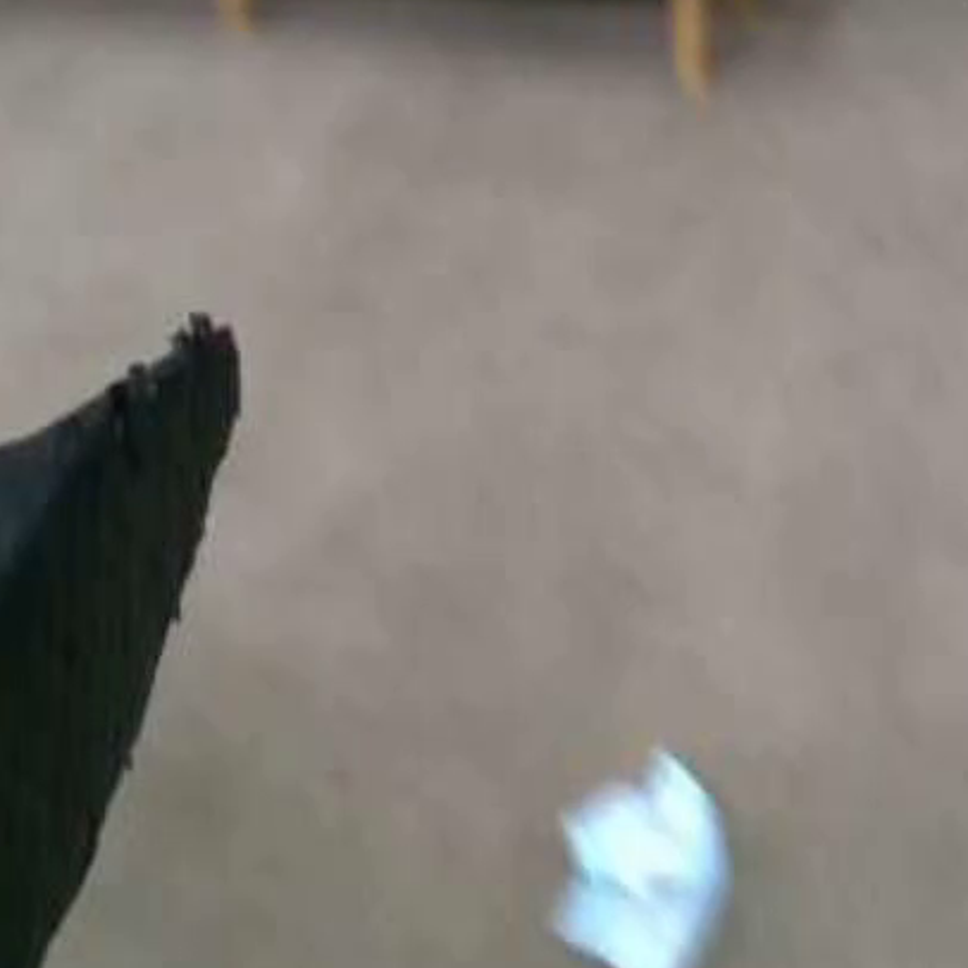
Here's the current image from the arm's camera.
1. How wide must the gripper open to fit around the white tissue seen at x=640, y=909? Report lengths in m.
0.120 m
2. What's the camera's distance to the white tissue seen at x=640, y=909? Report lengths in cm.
About 72.5 cm.
